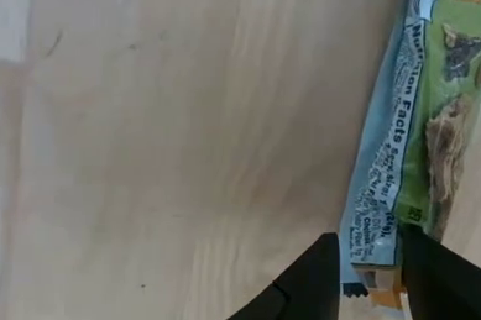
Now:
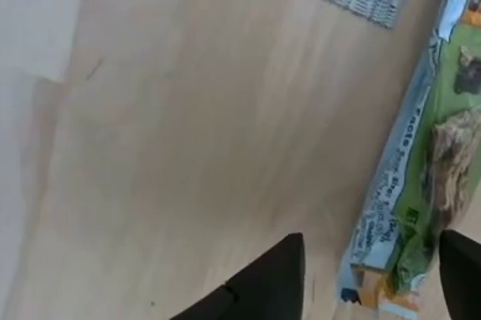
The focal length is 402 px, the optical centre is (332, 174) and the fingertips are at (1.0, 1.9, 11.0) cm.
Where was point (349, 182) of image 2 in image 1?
[330, 154]
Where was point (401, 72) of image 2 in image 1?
[379, 28]
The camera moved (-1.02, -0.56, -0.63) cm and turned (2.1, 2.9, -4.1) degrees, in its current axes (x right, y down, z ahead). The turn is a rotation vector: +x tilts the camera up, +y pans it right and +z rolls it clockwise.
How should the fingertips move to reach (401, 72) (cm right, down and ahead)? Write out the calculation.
Match in image 1: (379, 28)
Lens distortion: small
With the camera's turn undone = (379, 28) rotated by (-2.1, -2.9, 4.1) degrees = (368, 48)
Disparity in x = 368 - 401 = -33 px
Pixels from centre = 368 - 332 = 36 px
Depth = (focal length * move right - pixels from centre * move ahead) / disparity = (402 * (-1.02) - 36 * (-0.63)) / (-33) = (-410.04 - (-22.68)) / (-33) = -387.36 / (-33) = 11.7 cm
Right of the camera = (x - centre x) * depth / focal length = (401 - 332) * 11.7 / 402 = 2.0 cm
Down from the camera = (y - centre y) * depth / focal length = (72 - 174) * 11.7 / 402 = -3.0 cm
From the fingertips = (right, down, depth) - fingertips = (2.0, -3.0, 11.7) - (1.0, 1.9, 11.0) = (1.0, -4.9, 0.7) cm
Is that point where the fingertips would close? no
